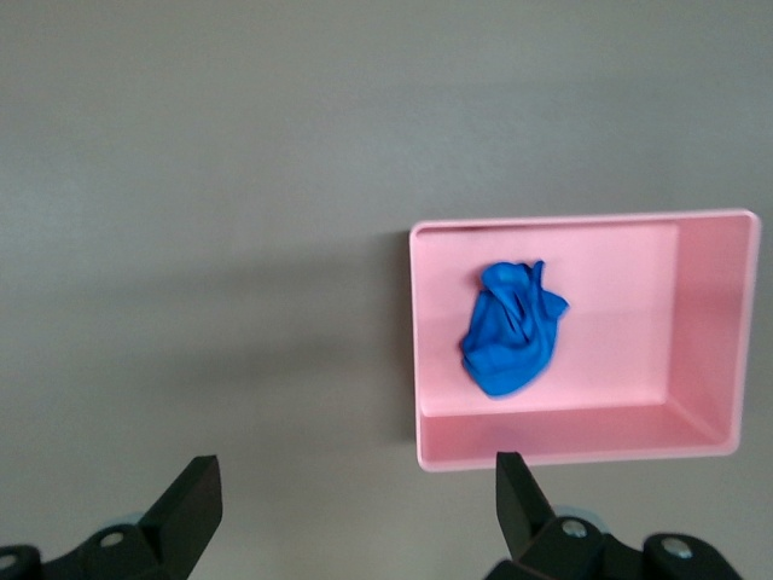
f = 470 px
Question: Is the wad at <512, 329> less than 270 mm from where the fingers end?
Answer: no

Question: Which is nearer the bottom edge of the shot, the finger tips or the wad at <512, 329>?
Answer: the finger tips

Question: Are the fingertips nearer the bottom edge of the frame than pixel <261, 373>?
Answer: yes

